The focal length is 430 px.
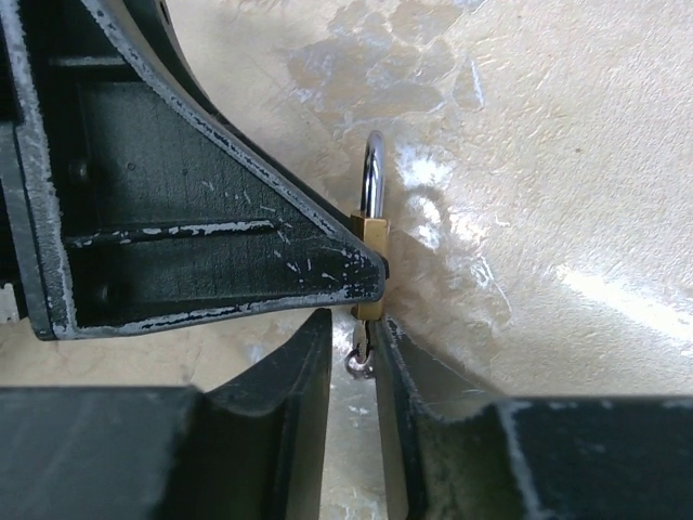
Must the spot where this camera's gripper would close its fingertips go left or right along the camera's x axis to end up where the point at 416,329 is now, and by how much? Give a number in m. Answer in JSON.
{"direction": "right", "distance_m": 0.023}

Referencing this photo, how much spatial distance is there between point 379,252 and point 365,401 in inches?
2.51

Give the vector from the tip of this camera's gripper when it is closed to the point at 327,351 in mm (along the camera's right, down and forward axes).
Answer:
(-7, 9, -16)

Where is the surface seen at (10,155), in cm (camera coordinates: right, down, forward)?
(-7.2, -2.3, 8.7)

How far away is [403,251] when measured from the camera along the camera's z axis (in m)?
0.16

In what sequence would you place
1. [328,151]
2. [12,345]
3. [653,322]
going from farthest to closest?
[12,345]
[328,151]
[653,322]

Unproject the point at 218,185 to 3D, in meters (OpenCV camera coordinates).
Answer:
(-0.035, -0.021, 0.110)

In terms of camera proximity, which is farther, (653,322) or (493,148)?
(493,148)

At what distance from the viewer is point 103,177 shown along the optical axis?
0.10 metres

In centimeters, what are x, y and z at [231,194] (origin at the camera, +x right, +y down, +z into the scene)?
(-3.2, -1.9, 11.1)

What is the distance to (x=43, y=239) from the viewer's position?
0.301 ft

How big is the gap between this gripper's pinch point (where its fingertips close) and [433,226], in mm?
45

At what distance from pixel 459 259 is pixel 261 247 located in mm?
72

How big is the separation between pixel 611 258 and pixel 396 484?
0.318 feet

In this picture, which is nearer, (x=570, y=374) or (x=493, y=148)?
(x=570, y=374)

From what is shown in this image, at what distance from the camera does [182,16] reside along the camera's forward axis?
0.806 feet

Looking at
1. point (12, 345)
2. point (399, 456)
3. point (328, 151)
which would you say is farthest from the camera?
point (12, 345)

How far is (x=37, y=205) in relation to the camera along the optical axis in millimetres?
90

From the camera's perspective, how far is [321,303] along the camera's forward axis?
0.394 ft

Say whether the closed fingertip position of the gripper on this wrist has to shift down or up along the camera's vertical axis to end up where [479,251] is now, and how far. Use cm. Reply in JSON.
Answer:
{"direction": "up", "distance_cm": 2.3}

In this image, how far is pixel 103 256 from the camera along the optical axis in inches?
4.17

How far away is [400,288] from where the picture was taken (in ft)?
0.52

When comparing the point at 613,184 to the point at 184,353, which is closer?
the point at 613,184

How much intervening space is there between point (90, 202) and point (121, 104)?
0.03 m

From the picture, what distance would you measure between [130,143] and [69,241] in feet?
0.09

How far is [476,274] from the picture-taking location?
14.7cm
